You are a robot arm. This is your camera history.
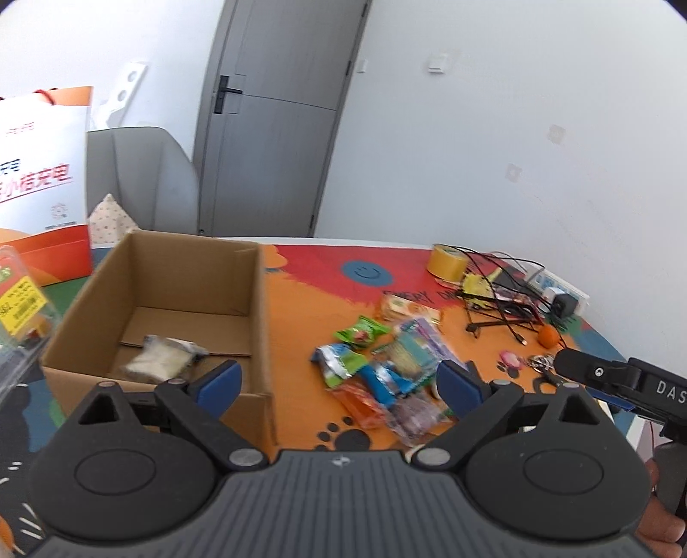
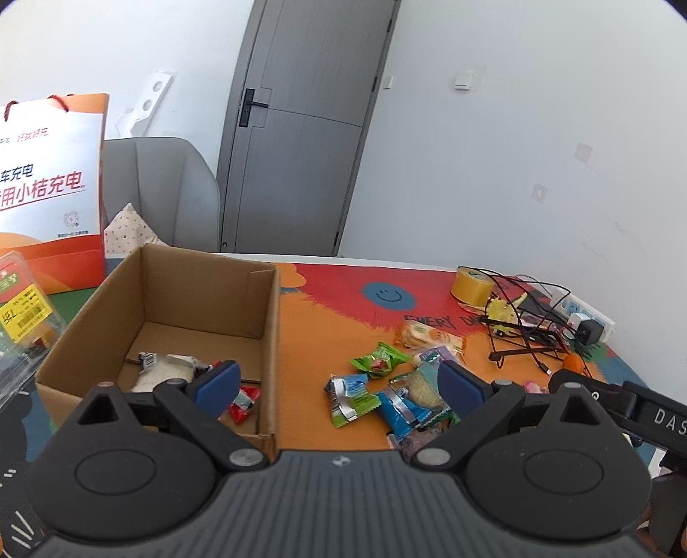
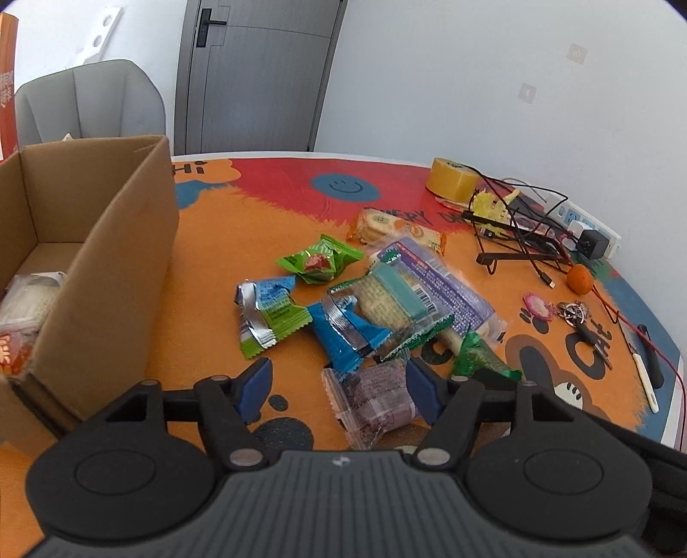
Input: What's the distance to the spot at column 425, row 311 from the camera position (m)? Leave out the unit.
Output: 0.21
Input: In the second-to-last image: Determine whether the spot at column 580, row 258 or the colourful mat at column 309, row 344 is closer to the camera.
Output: colourful mat at column 309, row 344
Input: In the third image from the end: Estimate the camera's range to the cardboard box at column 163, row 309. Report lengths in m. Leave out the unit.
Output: 0.34
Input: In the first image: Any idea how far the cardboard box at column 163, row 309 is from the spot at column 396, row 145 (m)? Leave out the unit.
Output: 1.35
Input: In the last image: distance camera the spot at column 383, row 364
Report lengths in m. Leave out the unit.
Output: 0.18
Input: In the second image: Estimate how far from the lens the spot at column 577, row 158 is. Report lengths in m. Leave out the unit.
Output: 0.67
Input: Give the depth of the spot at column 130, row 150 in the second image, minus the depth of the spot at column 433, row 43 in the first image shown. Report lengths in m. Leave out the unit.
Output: -0.36
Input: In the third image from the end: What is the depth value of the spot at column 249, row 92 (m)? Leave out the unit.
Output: 1.55
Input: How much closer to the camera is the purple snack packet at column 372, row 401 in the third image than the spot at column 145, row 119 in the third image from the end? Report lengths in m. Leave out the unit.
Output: 1.19
